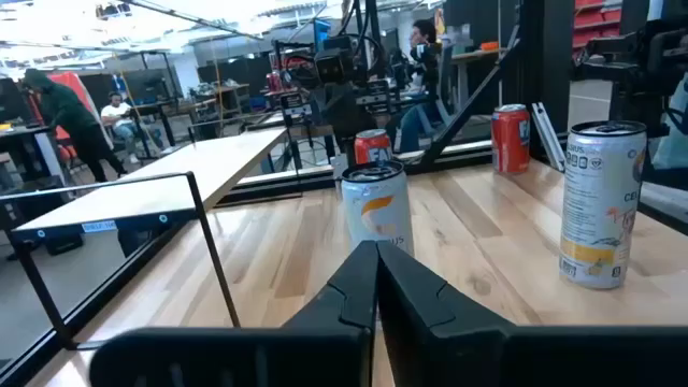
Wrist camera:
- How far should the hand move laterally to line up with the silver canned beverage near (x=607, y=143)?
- Roughly 20.8 cm to the right.
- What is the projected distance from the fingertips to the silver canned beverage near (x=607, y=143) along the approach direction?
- Estimated 19.1 cm.
